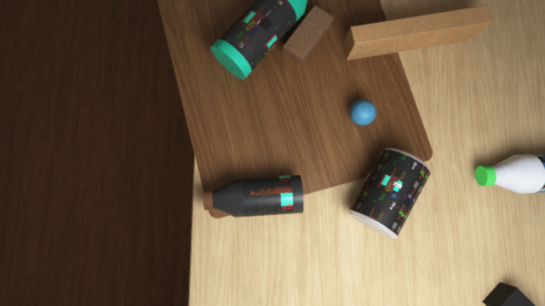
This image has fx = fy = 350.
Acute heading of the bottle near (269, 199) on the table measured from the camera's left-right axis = 4 degrees
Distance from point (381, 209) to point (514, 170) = 21cm
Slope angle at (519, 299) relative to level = 0 degrees
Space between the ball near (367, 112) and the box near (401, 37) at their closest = 7cm
